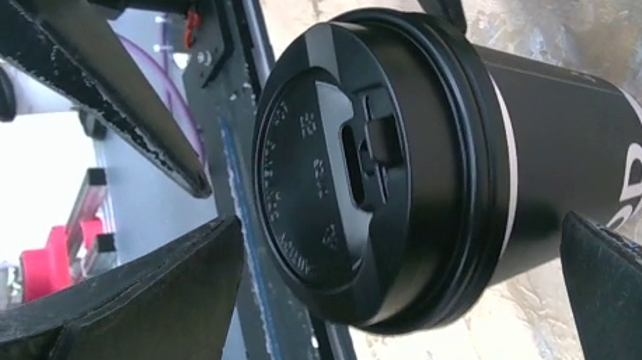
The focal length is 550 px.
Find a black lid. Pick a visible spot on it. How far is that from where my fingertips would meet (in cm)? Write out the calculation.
Where the fingertips would meet: pixel (399, 226), depth ≈ 14.9 cm
Black lid: pixel (383, 201), depth ≈ 12.2 cm
Ahead = object depth - fingertip depth = 12.2 - 14.9 = -2.7 cm
Right of the fingertips ≈ -0.3 cm
Down from the fingertips ≈ -0.9 cm
Straight-line distance = √(ahead² + right² + down²) = √((-2.7)² + (-0.3)² + (-0.9)²) = 2.9 cm
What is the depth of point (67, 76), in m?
0.13
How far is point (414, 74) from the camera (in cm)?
12.3
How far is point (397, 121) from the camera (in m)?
0.12
